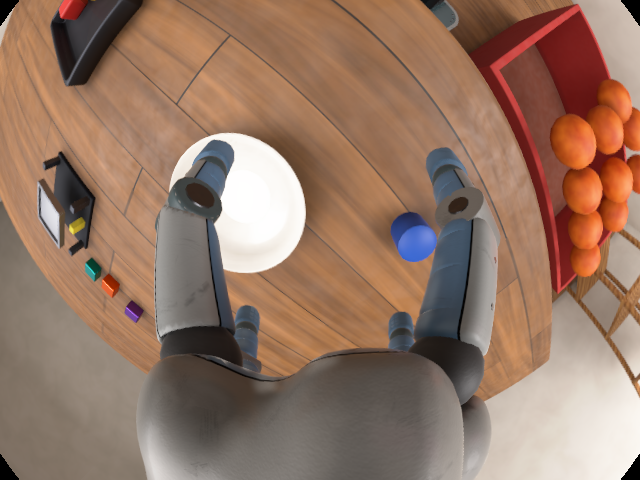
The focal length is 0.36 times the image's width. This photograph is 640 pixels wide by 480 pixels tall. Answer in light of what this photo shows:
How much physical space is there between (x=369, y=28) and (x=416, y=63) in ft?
0.23

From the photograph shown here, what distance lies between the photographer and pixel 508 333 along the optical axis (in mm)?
442

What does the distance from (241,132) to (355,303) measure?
322mm

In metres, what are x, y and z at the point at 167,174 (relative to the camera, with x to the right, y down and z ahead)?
(-0.233, -0.100, 0.291)

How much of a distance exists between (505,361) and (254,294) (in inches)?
31.64

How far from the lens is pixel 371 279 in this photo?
0.36m

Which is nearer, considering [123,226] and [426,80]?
[426,80]

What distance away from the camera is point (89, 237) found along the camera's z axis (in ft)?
1.18

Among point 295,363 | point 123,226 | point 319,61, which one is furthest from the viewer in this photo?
point 295,363

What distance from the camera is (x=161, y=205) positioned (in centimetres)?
31.6

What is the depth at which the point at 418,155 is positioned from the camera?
0.27m

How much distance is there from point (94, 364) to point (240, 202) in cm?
355.9

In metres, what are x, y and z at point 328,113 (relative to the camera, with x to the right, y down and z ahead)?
(0.010, -0.151, 0.249)

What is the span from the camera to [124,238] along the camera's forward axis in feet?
1.16

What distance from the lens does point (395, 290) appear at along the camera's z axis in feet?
1.22

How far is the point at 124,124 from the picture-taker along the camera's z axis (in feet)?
0.81

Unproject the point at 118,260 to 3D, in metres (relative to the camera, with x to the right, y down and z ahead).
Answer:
(-0.456, 0.046, 0.384)

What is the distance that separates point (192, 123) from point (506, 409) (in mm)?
2710

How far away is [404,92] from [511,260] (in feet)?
1.17

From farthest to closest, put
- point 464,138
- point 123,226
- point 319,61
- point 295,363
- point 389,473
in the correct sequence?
1. point 295,363
2. point 123,226
3. point 464,138
4. point 319,61
5. point 389,473

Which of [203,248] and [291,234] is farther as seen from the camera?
[291,234]

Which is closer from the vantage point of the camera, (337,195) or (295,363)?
(337,195)

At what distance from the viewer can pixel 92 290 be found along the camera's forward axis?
0.46m
